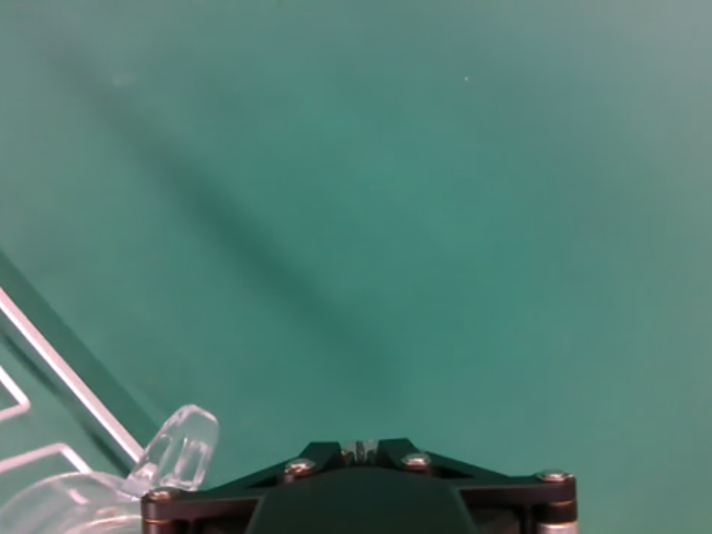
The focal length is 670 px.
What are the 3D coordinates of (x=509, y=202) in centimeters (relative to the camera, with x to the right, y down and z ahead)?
(8.8, -3.7, 38.3)

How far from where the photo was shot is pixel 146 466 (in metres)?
0.372

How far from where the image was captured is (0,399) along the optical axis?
37.1 centimetres

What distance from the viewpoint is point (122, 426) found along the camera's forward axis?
0.372 meters

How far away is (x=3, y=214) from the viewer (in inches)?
14.76

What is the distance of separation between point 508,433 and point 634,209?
14.7 cm

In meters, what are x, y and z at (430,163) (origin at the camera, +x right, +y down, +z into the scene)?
(0.043, -0.059, 0.382)

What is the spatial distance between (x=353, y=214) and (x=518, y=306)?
10.8 cm

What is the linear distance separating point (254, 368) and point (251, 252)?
0.213 feet

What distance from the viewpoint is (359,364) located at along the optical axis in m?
0.377

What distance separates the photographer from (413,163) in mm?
382

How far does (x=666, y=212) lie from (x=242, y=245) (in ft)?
0.798

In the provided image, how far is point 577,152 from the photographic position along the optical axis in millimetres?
385

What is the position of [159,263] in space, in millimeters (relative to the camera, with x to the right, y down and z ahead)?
(-110, -2, 376)

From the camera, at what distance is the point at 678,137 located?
38.6 centimetres

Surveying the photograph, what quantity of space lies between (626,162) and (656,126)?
2.7 cm

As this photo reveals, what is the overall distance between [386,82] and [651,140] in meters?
0.156

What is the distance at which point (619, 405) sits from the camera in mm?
380
